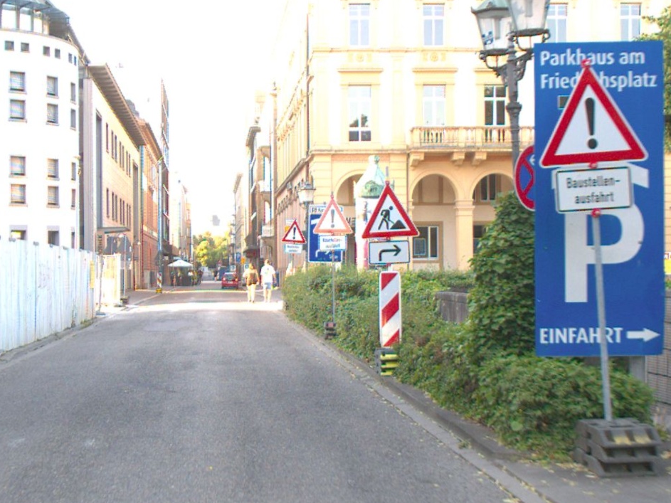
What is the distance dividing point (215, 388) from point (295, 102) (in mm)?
57381

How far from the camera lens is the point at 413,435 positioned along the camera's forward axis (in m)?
10.9

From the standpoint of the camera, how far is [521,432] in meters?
9.85

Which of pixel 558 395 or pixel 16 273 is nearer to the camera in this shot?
pixel 558 395

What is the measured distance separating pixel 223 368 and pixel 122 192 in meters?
59.5

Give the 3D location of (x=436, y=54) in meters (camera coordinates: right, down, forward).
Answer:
(5.21, -9.76, 60.55)

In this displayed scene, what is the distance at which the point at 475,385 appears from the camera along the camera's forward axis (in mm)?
11990

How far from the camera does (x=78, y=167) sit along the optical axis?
4921 cm

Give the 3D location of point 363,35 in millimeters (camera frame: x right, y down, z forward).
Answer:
(1390, -10673, 60138)

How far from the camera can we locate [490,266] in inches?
449

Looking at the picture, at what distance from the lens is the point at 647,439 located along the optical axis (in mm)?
8703

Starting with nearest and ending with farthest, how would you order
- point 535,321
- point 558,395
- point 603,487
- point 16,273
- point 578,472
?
point 603,487
point 578,472
point 558,395
point 535,321
point 16,273

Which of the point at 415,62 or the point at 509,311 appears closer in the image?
the point at 509,311

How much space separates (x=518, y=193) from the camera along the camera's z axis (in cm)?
1126

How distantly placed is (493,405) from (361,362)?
7.69 metres

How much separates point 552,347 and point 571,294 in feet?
1.52

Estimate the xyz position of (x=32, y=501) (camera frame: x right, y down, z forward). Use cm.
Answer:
(-199, 157, 740)

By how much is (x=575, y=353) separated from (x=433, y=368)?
378 centimetres

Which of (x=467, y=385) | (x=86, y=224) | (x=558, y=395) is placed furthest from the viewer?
(x=86, y=224)

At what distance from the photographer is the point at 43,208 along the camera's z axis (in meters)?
51.6

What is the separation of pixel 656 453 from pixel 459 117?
52.7m

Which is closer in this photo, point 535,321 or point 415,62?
point 535,321

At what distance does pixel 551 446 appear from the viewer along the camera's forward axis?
9.45 meters
